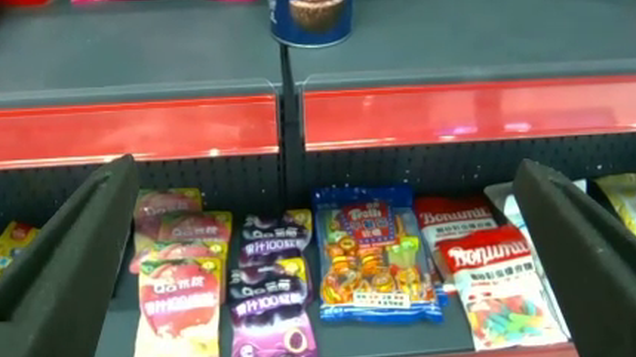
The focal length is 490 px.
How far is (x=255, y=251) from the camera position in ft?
2.334

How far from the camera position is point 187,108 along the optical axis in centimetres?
31.5

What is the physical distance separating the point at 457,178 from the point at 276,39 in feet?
1.712

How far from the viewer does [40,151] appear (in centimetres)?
31.7

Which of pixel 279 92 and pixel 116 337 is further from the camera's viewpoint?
pixel 116 337

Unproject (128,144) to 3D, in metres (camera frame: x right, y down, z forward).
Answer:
(-0.127, -0.023, 0.318)

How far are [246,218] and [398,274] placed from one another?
0.827 feet

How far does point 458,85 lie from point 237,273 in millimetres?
460

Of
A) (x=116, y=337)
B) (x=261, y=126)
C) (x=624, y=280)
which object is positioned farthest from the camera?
(x=116, y=337)

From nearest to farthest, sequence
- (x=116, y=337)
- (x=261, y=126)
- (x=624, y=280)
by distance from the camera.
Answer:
(x=624, y=280) → (x=261, y=126) → (x=116, y=337)

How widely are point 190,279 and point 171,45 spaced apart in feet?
1.215

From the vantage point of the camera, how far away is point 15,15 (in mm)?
419

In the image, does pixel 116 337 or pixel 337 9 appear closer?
pixel 337 9

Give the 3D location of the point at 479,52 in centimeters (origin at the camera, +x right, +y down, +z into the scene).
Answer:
(11.7, -9.0, 35.4)

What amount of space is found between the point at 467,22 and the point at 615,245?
33.5cm

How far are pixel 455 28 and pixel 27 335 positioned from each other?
0.379 meters

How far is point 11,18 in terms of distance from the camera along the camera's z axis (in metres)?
0.416

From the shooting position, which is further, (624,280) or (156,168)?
(156,168)

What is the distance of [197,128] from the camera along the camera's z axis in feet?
1.046

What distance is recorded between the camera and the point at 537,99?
13.22 inches

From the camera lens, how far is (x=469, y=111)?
0.333m

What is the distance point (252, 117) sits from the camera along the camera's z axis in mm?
321

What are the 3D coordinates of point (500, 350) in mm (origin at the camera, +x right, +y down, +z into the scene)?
(236, 222, 618)
